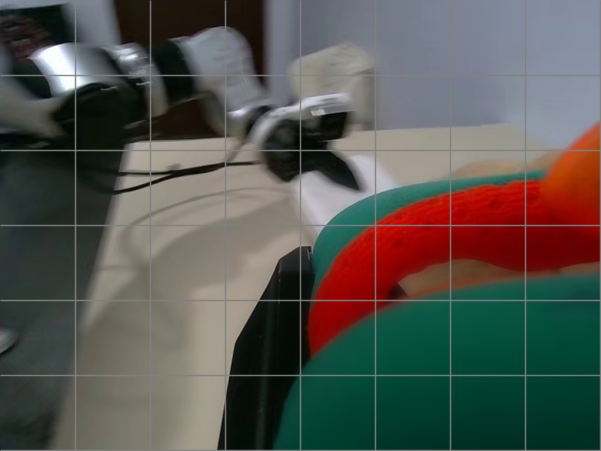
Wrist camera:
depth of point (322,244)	7.8 centimeters
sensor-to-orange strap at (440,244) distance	6.1 centimeters
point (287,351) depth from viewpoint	6.3 centimeters
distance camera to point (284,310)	6.6 centimeters
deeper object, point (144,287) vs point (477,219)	Point (144,287)
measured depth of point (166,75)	33.2 centimeters
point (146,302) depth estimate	32.9 centimeters
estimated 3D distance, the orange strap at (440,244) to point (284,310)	2.9 centimeters
